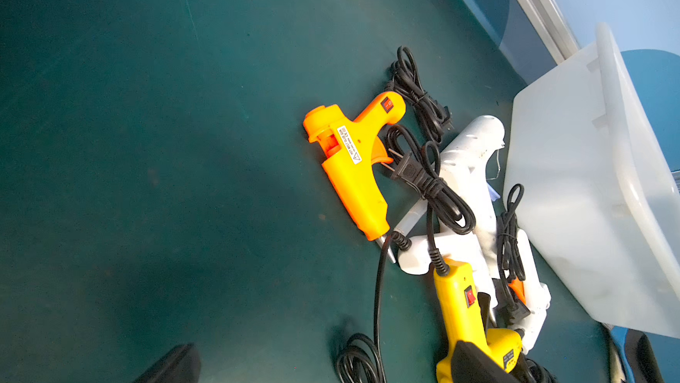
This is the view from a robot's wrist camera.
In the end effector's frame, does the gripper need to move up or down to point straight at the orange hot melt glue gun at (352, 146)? up
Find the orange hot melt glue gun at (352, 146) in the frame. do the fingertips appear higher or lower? lower
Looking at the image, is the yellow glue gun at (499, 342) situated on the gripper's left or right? right
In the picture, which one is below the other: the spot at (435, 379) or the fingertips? the spot at (435, 379)
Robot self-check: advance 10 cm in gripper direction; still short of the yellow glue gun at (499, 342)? no
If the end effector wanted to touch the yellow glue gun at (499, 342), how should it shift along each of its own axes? right: 15.1 cm, down: 12.6 cm, forward: 8.7 cm
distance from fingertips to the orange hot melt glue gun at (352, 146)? 12.2 cm
